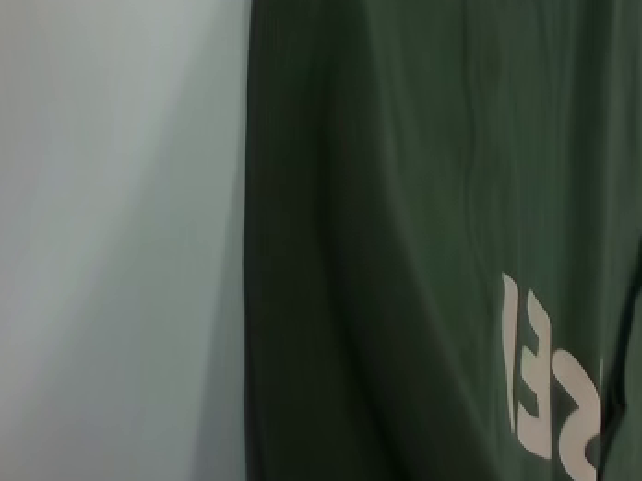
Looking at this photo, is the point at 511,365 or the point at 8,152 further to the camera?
the point at 511,365

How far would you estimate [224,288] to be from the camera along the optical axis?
21.9cm

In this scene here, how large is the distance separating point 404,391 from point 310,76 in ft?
0.226

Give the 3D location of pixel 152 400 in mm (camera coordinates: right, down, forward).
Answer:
(-29, 28, 196)

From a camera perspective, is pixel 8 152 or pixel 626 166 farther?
pixel 626 166

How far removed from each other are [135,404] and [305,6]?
9.6cm

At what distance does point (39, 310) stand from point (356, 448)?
7.7 centimetres

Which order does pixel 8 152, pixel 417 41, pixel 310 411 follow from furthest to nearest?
pixel 417 41, pixel 310 411, pixel 8 152

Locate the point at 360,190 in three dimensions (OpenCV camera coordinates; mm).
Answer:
(8, -10, 231)

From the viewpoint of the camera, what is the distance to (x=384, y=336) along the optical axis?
22.5cm

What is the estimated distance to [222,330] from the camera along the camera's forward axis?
217 mm

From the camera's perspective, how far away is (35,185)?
17.5 cm

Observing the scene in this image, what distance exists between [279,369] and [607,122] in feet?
0.913

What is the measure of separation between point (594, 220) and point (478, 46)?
12.8 centimetres

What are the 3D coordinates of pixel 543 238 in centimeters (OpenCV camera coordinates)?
(7.9, -0.1, 39.7)

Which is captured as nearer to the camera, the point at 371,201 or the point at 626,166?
the point at 371,201

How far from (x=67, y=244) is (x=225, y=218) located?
0.153ft

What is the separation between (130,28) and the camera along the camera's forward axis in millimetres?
199

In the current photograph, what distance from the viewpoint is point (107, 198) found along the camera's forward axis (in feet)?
0.623

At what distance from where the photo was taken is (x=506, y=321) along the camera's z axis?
35.2 centimetres

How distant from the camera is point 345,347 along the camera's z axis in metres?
0.226

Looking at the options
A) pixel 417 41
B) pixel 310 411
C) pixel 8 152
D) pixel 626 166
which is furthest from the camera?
pixel 626 166

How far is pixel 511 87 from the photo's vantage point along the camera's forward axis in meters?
0.368
